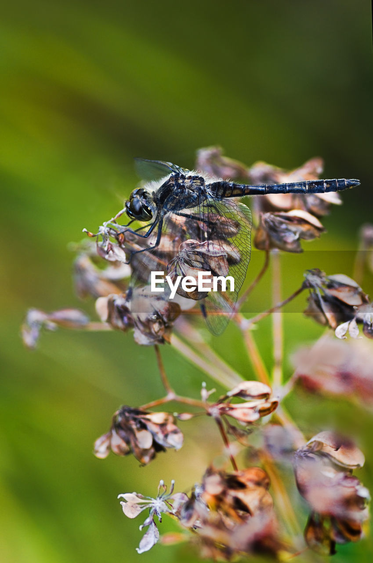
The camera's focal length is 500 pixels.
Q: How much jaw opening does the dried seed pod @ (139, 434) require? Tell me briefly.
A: It's about 0.7 centimeters across.
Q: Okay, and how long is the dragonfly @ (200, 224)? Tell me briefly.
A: 3.2 centimeters.
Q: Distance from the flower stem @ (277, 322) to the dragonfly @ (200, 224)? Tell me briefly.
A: Somewhere around 2.1 centimeters.
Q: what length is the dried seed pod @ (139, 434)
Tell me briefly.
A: I'd guess 1.1 centimeters.
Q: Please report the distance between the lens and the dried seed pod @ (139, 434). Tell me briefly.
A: The depth is 6.3 centimeters.
